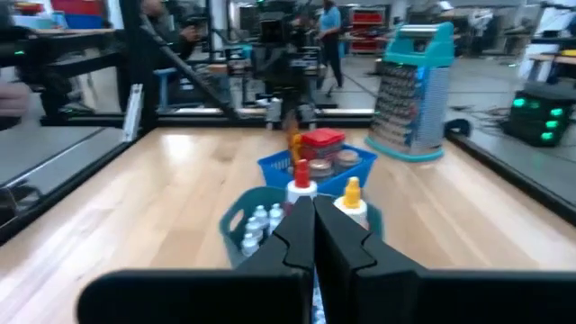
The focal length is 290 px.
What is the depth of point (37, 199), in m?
0.422
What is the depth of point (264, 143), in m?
0.648
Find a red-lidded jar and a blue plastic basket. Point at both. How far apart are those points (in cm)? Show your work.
Red-lidded jar: pixel (322, 140), depth ~ 42.5 cm
Blue plastic basket: pixel (271, 171), depth ~ 40.3 cm
Difference in the image plane ~ 8.5 cm
Depth difference = 42.5 - 40.3 = 2.2 cm
Straight-line distance = sqrt(difference in the image plane**2 + depth difference**2) = sqrt(8.5**2 + 2.2**2) = 8.8 cm
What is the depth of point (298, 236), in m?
0.073
